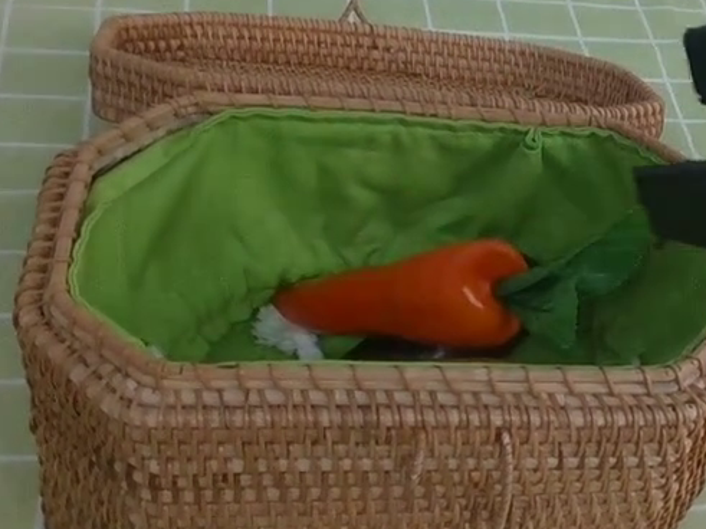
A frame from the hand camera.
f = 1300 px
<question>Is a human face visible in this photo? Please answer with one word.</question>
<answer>No</answer>
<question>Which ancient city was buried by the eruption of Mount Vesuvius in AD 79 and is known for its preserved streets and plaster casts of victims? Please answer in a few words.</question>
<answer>Pompeii</answer>
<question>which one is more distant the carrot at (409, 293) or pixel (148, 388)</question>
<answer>the carrot at (409, 293)</answer>
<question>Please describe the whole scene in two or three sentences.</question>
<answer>An open woven wicker basket with a bright green fabric lining stands on a light green surface marked with a grid of white lines. Inside it lies an orange carrot with green leaves, along with a white, frilly item near its tip. Dark parts, apparently belonging to a gripper, are visible at the right edge.</answer>
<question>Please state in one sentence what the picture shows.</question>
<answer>The picture shows an orange carrot with green leaves lying inside an open, green-lined wicker basket.</answer>
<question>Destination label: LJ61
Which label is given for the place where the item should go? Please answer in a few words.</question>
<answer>LJ61</answer>
